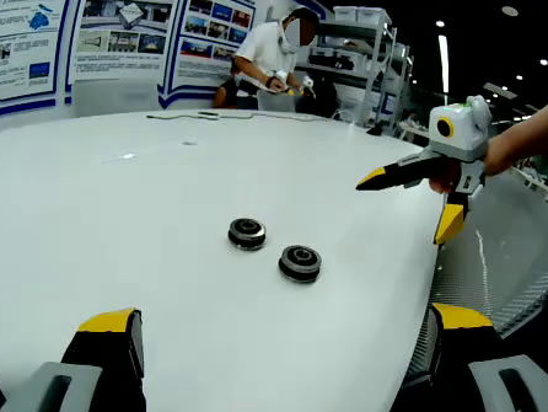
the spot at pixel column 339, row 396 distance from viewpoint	14 cm.
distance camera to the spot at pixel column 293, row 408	13 cm.
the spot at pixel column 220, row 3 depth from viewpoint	202 cm.
